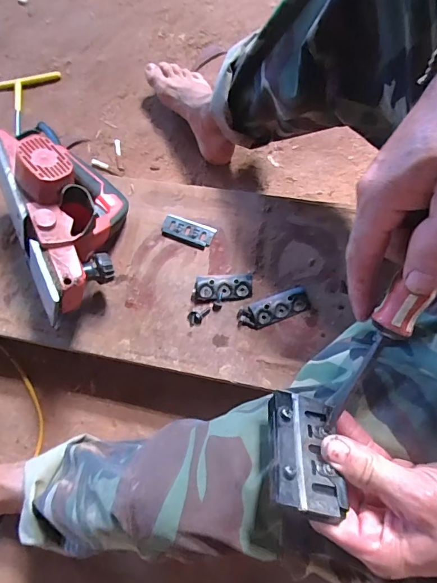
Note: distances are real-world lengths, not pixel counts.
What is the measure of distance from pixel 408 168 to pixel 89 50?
79.8cm

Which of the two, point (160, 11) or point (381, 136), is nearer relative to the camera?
point (381, 136)

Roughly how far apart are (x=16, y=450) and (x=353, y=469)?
56.0 cm

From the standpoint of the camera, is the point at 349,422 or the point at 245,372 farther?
the point at 245,372

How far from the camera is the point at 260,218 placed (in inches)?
24.00

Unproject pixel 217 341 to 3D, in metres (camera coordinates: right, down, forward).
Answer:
(-0.002, 0.069, 0.573)

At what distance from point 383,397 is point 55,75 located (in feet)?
2.656

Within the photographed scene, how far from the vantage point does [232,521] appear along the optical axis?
0.926 ft

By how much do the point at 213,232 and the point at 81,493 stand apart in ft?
1.267

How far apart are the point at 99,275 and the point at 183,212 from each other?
0.164 meters

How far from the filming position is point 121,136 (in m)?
0.760

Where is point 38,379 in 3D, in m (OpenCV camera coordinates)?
(-0.292, 0.143, 0.668)

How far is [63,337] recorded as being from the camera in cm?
59.9

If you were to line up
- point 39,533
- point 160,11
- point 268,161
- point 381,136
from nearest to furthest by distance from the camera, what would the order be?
point 39,533 → point 381,136 → point 268,161 → point 160,11

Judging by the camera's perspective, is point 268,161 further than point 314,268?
Yes

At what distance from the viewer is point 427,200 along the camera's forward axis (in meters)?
0.221

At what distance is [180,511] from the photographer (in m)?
0.286

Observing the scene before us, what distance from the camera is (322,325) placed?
22.18 inches

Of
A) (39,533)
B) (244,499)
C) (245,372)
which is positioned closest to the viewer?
(244,499)

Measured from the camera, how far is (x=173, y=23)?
31.60 inches

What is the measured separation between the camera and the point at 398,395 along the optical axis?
1.126ft

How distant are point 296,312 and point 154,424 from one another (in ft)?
0.917

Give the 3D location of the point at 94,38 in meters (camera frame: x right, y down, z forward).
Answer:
(-0.243, -0.494, 0.805)
